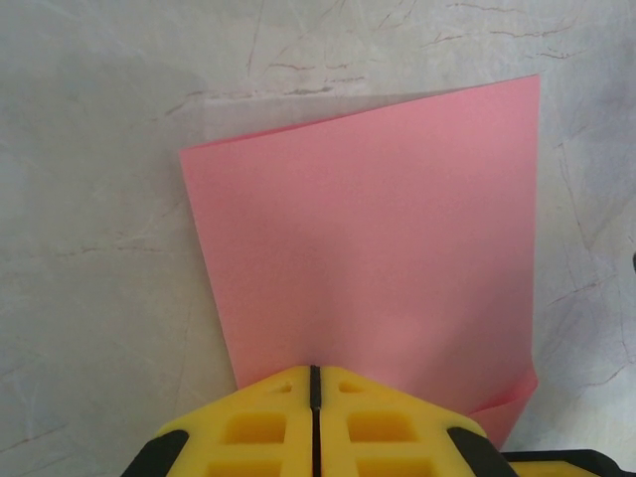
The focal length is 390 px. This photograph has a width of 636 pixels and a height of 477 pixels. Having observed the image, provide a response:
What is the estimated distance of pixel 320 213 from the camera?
82 millimetres

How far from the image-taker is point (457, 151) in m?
0.10

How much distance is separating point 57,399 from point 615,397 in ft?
0.68

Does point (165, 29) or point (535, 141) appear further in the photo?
point (535, 141)

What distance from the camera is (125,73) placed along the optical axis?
2.46 inches

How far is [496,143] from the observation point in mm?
100

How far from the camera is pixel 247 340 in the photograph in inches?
3.26

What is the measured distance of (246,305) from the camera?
0.264 ft

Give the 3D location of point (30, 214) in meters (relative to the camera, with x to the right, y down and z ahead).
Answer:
(-0.045, -0.004, 0.062)

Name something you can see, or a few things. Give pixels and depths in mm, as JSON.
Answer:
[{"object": "paper", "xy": [378, 229], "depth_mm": 90}]

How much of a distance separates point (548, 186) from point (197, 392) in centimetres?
11.0

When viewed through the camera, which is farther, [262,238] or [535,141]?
[535,141]

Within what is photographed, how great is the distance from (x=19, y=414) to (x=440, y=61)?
0.11m

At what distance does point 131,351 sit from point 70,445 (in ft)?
0.07

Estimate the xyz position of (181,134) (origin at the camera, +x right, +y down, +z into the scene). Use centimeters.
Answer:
(-2.3, -1.8, 6.8)

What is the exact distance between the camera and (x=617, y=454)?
7.21 inches

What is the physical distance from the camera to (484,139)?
9.8 cm
